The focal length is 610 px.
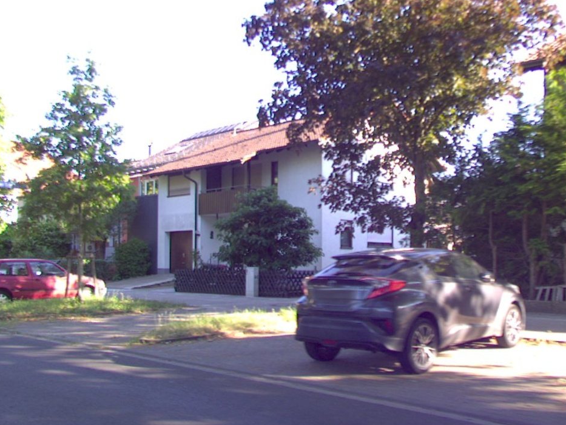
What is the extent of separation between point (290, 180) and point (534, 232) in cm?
1334

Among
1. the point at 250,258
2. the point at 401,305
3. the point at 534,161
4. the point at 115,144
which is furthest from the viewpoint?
the point at 250,258

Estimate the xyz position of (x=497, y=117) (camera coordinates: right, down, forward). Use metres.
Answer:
(5.37, -2.31, 14.87)

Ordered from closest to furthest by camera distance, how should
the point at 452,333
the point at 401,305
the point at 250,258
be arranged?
the point at 401,305, the point at 452,333, the point at 250,258

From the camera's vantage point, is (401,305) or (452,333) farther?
(452,333)

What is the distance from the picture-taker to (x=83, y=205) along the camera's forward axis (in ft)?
55.8

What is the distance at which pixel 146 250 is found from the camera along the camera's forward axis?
1268 inches

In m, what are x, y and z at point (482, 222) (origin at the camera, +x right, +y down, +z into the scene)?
(5.00, 0.23, 14.73)

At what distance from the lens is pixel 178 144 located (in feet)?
140

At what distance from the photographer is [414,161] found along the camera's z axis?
17.3 metres

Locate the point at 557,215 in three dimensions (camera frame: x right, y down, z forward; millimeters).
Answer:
(7078, 70, 15006)

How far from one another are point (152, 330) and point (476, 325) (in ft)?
22.6

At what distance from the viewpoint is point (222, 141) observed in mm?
34882

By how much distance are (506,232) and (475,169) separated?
2.01m

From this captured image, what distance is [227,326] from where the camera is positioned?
444 inches

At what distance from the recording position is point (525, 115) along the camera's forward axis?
14.7 meters

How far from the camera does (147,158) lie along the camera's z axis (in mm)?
43636

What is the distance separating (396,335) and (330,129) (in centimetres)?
1422

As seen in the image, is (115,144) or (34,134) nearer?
(34,134)

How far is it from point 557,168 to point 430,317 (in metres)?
7.50

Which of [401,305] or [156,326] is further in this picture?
[156,326]

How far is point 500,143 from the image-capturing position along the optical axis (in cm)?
1463

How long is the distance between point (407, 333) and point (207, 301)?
1354cm
